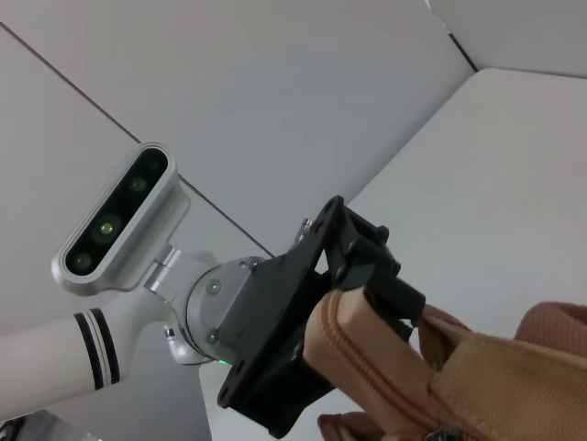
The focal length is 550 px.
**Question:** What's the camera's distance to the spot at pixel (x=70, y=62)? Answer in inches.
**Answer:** Around 25.8 inches.

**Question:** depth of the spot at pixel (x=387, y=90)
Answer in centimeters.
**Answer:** Approximately 79.6 centimeters.

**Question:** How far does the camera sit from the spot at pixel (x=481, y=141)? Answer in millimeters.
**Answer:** Estimated at 672 millimeters.

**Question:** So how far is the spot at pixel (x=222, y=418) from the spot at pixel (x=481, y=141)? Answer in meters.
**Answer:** About 0.461 meters apart.

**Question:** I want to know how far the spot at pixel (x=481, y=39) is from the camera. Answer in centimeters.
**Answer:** Depth: 73.0 centimeters.

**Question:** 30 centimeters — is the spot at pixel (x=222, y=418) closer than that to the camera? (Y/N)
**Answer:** N.

